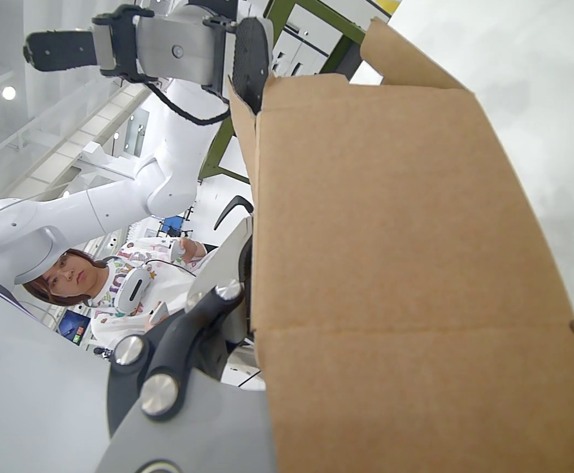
How far from the camera would you say the carton seen at x=407, y=266 is?
Answer: 6.4 cm.
How far is pixel x=542, y=143 away from the carton seen at x=407, y=266?
Answer: 22.5 cm.
Along the viewing direction, how far away is pixel x=374, y=126?
Answer: 8.7 cm.
Is pixel x=542, y=143 at less than 30 cm from the camera? Yes or no?
Answer: Yes.
Tell me the distance from the viewpoint to pixel x=463, y=348.
Answer: 5.5 cm.
Which is nearer to us in this shot, pixel x=288, y=73 or pixel x=36, y=133?
Answer: Pixel x=288, y=73.
is pixel x=61, y=178 behind pixel x=267, y=231 depth-wise
Yes or no?
Answer: Yes.
Between pixel x=463, y=348 and pixel x=36, y=133, what's the distance?
Answer: 656.8 cm.
